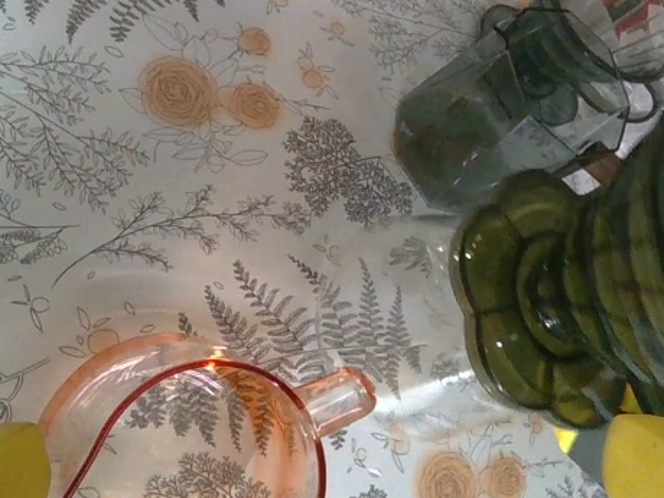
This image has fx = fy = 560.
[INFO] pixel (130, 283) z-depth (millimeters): 253
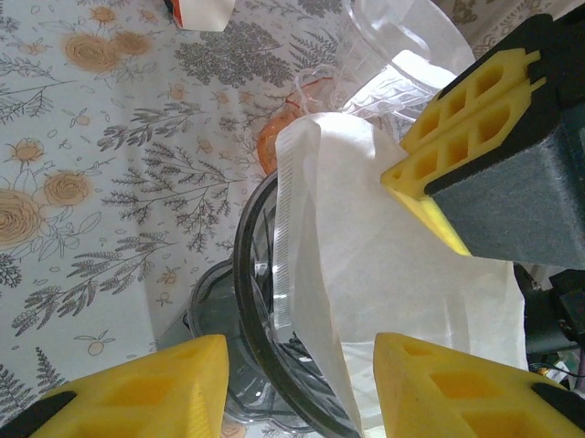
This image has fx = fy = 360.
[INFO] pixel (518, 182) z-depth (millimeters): 88
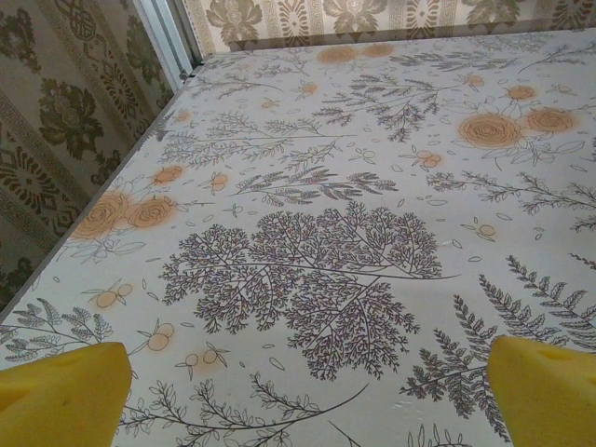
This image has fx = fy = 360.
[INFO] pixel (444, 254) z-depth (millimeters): 191
